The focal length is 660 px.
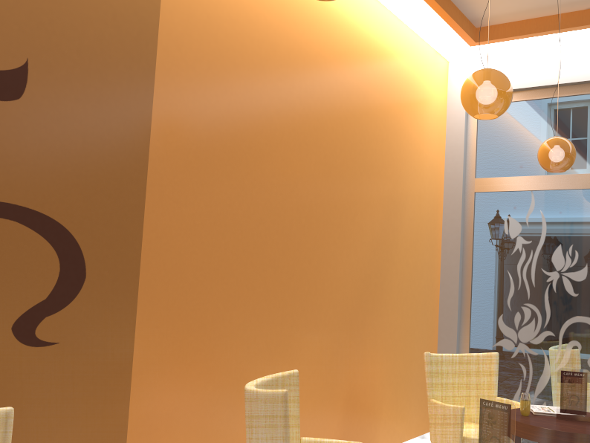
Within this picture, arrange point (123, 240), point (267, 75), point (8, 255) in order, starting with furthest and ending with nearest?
1. point (267, 75)
2. point (123, 240)
3. point (8, 255)

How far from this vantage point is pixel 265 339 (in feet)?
13.8

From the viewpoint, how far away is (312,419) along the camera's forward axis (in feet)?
15.3

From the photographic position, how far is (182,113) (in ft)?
11.8

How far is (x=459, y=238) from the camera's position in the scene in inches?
259

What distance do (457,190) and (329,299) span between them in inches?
96.0

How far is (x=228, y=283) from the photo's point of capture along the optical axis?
3.91 meters

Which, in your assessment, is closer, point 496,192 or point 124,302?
point 124,302

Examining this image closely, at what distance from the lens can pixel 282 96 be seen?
439 centimetres

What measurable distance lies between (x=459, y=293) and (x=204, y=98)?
380 centimetres

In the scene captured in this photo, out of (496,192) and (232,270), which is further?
(496,192)

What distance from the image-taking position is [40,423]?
9.42ft

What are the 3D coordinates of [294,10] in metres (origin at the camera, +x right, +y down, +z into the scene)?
(0.00, -1.44, 4.51)

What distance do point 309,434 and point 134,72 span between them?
2.75 meters

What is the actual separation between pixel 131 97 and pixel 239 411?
1952 millimetres

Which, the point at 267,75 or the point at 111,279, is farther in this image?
the point at 267,75

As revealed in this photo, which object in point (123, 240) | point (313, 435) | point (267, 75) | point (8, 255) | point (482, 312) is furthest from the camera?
point (482, 312)

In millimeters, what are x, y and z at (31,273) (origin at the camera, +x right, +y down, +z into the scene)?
(-1124, 221, 2844)

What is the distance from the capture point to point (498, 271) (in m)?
6.41

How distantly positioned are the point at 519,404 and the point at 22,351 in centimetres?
357

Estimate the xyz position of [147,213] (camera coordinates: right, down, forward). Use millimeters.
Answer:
(-753, -39, 3392)

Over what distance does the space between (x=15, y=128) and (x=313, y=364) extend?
2683 mm

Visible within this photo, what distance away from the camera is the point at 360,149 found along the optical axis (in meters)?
5.27
